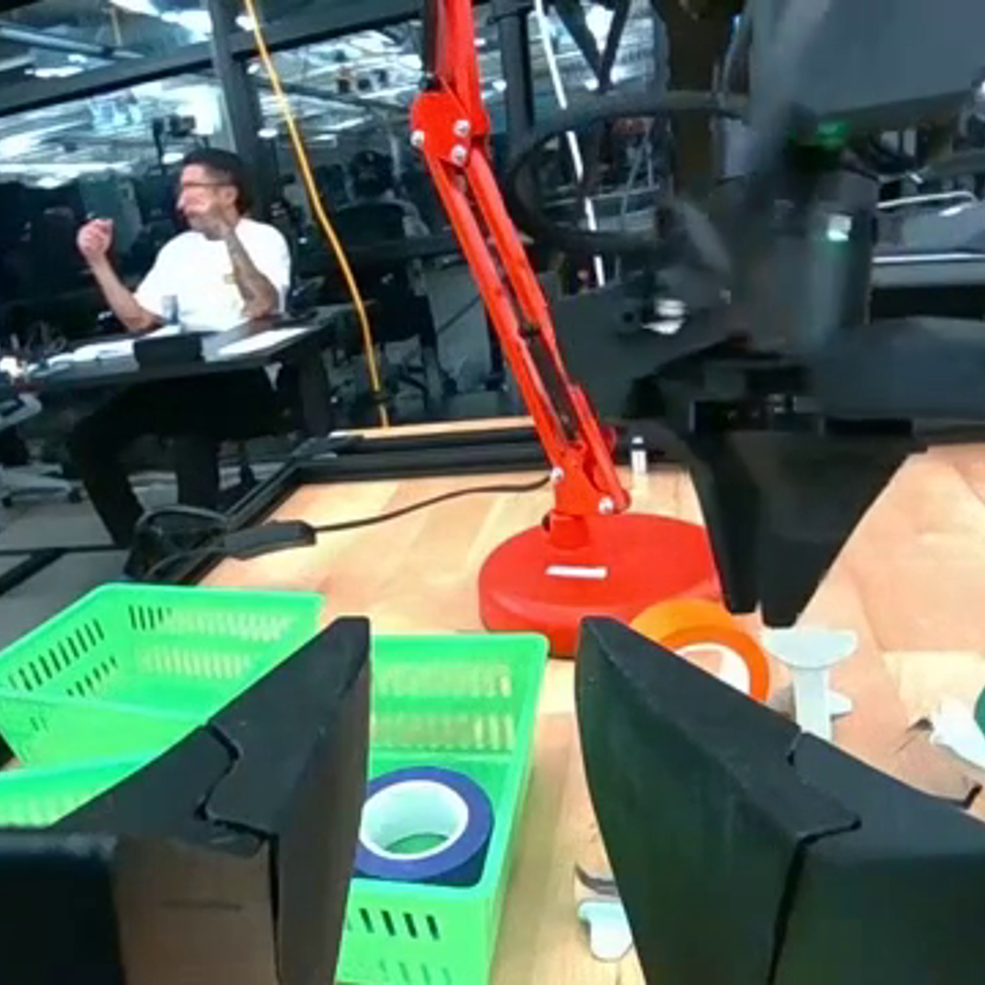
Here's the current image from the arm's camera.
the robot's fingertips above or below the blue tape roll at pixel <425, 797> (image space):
above
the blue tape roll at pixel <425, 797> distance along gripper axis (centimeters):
19.4
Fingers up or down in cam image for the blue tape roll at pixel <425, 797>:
down
